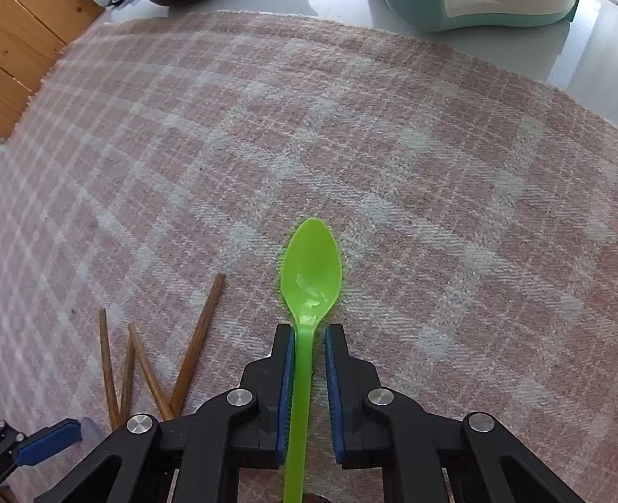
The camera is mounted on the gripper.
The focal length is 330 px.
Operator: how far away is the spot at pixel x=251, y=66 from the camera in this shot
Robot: 181 mm
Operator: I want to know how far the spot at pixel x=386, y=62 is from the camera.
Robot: 154 mm
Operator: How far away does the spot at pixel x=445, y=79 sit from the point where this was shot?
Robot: 142 mm
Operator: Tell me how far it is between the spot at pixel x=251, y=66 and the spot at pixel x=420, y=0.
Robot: 112 mm
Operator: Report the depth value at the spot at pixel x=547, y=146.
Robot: 119 mm
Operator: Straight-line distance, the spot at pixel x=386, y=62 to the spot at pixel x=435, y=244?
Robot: 105 mm
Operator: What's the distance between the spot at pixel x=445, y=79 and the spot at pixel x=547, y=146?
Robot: 62 mm
